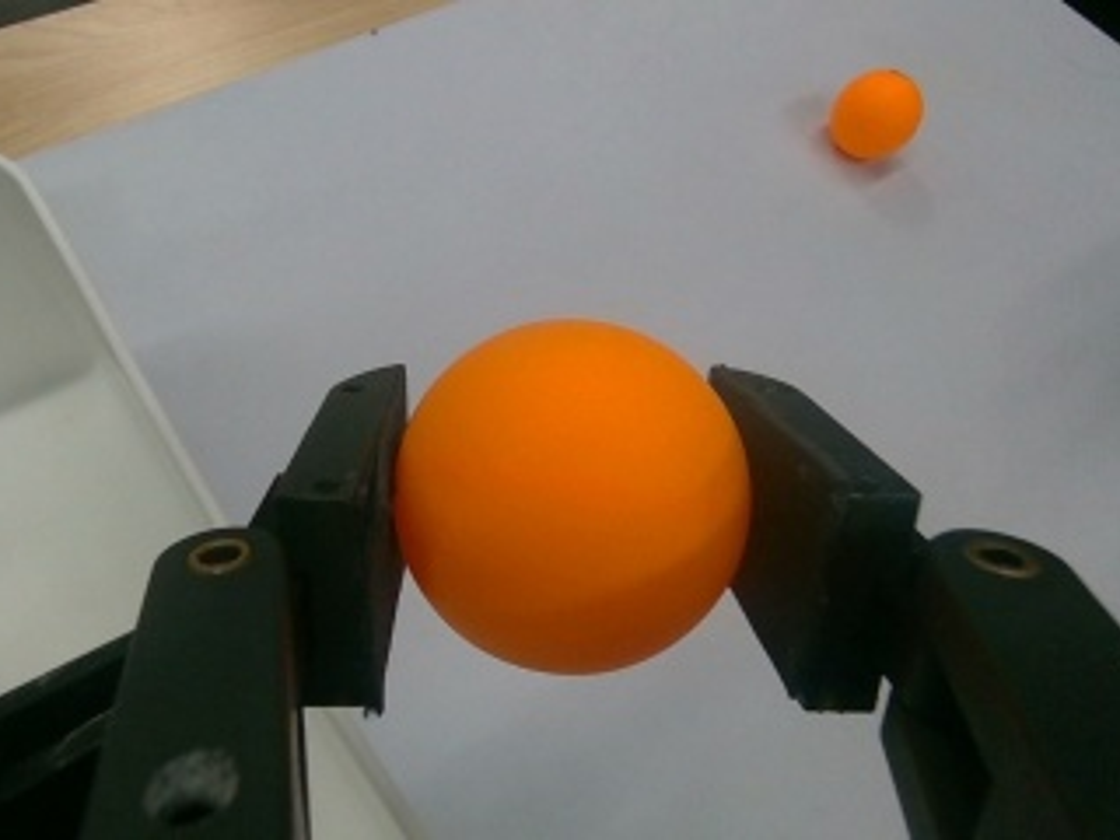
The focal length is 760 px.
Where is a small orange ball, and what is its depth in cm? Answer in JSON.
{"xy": [880, 103], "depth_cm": 35.0}
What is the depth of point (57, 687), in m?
0.067
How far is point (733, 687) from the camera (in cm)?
25.5
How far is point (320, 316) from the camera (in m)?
0.297
